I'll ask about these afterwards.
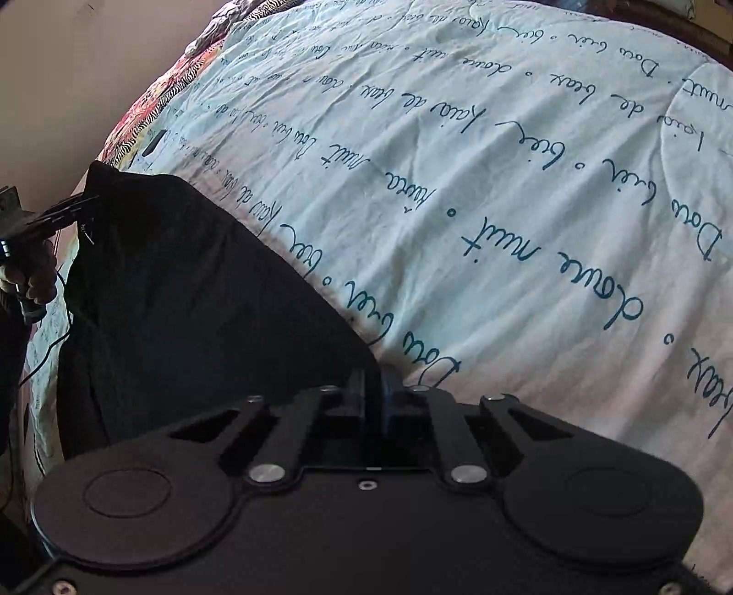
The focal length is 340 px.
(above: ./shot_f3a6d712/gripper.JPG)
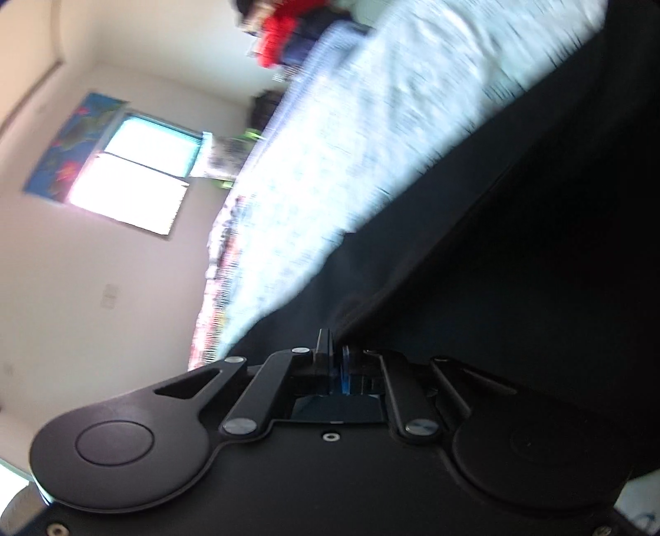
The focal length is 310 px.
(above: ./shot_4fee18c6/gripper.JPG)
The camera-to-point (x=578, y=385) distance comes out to 82 millimeters.
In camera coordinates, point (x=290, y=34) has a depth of 1447 millimeters.
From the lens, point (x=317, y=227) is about 375 millimeters away.
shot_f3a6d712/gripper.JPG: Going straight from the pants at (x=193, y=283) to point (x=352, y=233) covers 127 millimeters.
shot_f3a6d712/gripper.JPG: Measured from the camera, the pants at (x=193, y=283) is 219 millimeters away.
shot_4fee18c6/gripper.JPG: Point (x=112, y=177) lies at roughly 2101 millimeters from the camera.
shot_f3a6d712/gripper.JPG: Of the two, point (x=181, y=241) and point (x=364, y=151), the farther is point (x=181, y=241).
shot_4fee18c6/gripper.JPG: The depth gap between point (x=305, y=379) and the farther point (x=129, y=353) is 1782 millimeters.
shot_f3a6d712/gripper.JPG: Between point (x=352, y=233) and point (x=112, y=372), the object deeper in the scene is point (x=112, y=372).
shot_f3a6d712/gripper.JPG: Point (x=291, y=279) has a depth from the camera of 180 millimeters.
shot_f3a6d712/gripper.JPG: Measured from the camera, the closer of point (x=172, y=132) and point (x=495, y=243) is point (x=495, y=243).
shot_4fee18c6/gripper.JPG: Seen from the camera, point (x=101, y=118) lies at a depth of 2071 millimeters.
